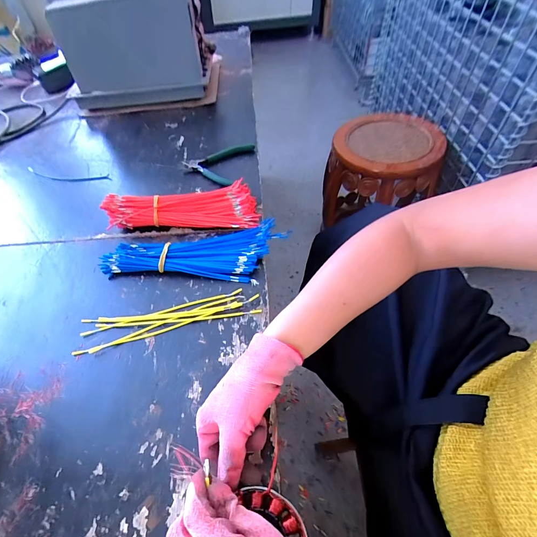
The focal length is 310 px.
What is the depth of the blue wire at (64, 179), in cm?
64.2
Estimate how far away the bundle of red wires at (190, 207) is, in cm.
52.5
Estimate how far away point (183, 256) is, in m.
0.463
